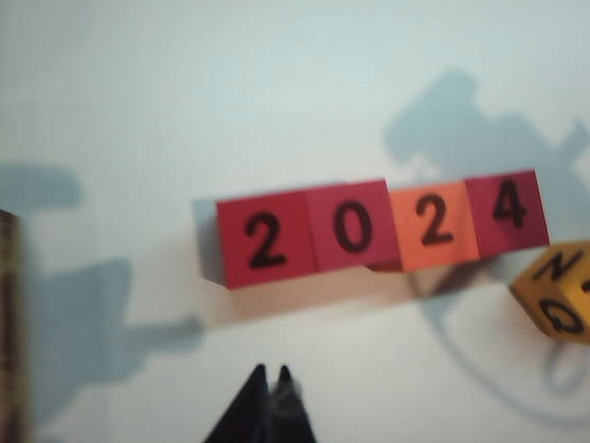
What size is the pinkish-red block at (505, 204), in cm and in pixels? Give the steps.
Real span ≈ 4.7 cm
Edge pixels: (500, 175), (515, 249)
Apparent span = √((515 - 500)² + (249 - 175)²) = 76 px
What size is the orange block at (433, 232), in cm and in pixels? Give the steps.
Real span ≈ 4.8 cm
Edge pixels: (426, 186), (438, 265)
Apparent span = √((438 - 426)² + (265 - 186)²) = 80 px
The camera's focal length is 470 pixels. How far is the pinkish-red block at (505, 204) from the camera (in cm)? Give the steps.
Distance from the camera = focal length · real span / apparent span = 470 · 4.7 / 76 = 29.1 cm
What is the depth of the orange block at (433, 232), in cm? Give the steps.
Distance from the camera = focal length · real span / apparent span = 470 · 4.8 / 80 = 28.2 cm
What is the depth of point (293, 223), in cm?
26.7
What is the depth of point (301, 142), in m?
0.330
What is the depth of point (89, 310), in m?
0.284
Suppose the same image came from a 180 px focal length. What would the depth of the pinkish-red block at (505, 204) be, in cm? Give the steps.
Distance from the camera = focal length · real span / apparent span = 180 · 4.7 / 76 = 11.1 cm
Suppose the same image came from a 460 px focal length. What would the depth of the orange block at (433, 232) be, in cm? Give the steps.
Distance from the camera = focal length · real span / apparent span = 460 · 4.8 / 80 = 27.6 cm
